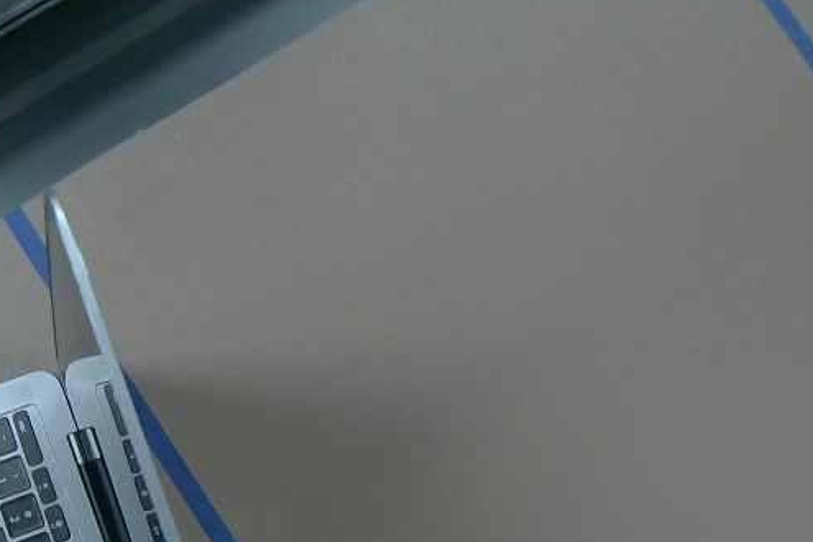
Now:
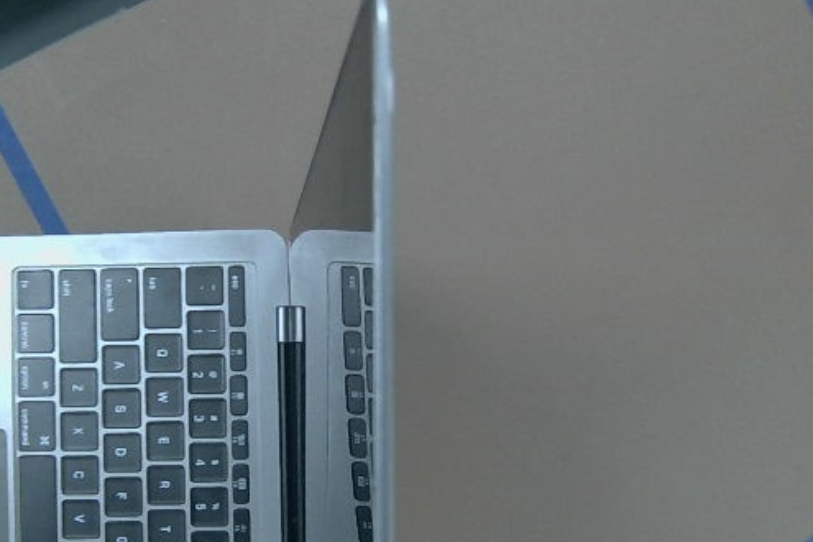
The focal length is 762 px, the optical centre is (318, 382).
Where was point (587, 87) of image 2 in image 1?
[589, 152]
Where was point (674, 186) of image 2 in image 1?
[687, 237]
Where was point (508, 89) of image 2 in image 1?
[512, 162]
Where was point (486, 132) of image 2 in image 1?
[495, 205]
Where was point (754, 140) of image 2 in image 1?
[762, 184]
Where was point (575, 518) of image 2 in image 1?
out of view
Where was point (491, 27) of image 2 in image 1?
[489, 106]
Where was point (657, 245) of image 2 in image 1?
[677, 296]
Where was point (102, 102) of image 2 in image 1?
[128, 217]
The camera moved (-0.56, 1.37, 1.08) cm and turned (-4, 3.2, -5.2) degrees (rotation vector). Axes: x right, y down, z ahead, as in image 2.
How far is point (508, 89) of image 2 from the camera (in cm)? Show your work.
Same point in image 1: (512, 162)
Lens distortion: small
With the camera's turn undone = (512, 162) rotated by (4, -3.2, 5.2) degrees = (493, 123)
Shift in y = 123 - 89 = 34 px
Pixels from centre = 123 - 382 = -259 px
Depth = (focal length · move down - pixels from centre · move ahead) / shift = (762 · 1.37 - (-259) · 1.08) / 34 = (1043.94 - (-279.72)) / 34 = 1323.66 / 34 = 38.9 cm
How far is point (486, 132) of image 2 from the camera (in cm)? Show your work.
Same point in image 1: (495, 205)
Lens distortion: small
With the camera's turn undone = (495, 205) rotated by (4, -3.2, 5.2) degrees = (471, 166)
Shift in y = 166 - 132 = 34 px
Pixels from centre = 166 - 382 = -216 px
Depth = (focal length · move down - pixels from centre · move ahead) / shift = (762 · 1.37 - (-216) · 1.08) / 34 = (1043.94 - (-233.28)) / 34 = 1277.22 / 34 = 37.6 cm
